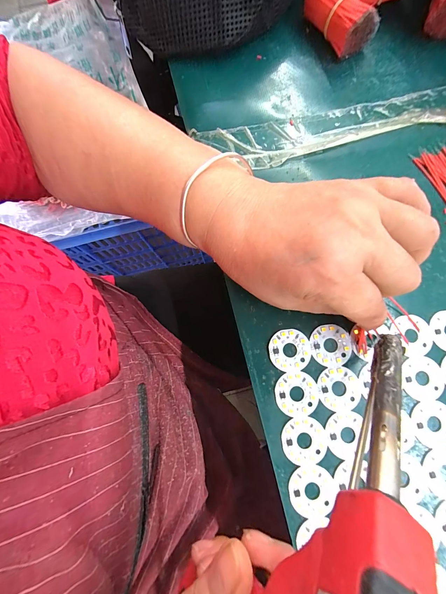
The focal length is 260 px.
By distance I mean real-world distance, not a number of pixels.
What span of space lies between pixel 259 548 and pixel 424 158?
30.7 cm

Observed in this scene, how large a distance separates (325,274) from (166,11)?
0.921 feet

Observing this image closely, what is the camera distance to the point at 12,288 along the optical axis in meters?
0.15

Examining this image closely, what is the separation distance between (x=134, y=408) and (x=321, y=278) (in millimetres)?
192

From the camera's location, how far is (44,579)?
5.01 inches

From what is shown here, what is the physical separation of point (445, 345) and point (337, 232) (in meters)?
0.14

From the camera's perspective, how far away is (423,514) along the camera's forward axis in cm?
16.7

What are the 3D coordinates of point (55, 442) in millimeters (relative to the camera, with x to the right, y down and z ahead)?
(-88, 76, 143)

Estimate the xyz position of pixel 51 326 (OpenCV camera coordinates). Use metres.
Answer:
(-0.100, 0.017, 0.158)

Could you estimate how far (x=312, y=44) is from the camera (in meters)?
0.24

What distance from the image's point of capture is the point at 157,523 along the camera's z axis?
0.775ft

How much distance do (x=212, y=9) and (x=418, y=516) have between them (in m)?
0.42

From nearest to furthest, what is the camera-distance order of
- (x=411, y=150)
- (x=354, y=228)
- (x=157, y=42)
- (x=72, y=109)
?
(x=354, y=228) < (x=72, y=109) < (x=411, y=150) < (x=157, y=42)

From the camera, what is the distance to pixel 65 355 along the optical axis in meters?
0.16

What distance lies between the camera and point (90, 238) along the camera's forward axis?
0.55m

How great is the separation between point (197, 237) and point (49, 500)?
0.16 metres

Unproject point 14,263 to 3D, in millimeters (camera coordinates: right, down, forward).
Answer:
(-123, -21, 159)

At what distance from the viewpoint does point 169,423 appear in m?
0.26

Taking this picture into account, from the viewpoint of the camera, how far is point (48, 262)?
181 mm

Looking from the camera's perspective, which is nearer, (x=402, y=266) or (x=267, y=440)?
(x=402, y=266)

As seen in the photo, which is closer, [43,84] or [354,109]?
[43,84]

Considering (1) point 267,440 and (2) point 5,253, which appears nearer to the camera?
(2) point 5,253

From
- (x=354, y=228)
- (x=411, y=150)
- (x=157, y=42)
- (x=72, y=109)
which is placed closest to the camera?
(x=354, y=228)
